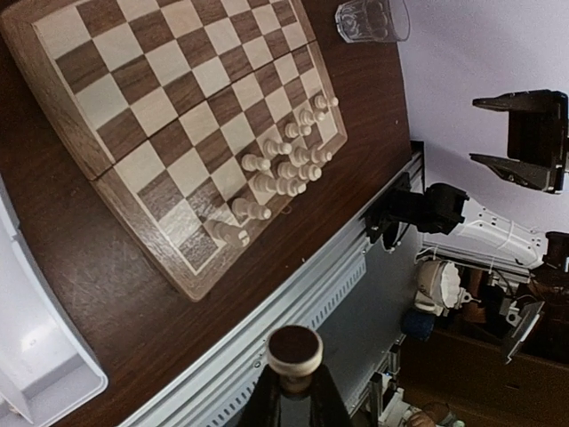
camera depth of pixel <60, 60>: 14 cm
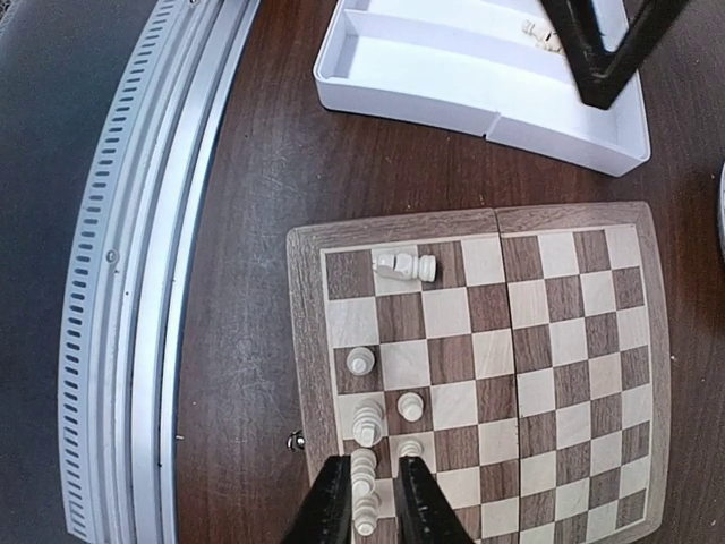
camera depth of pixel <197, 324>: 27 cm
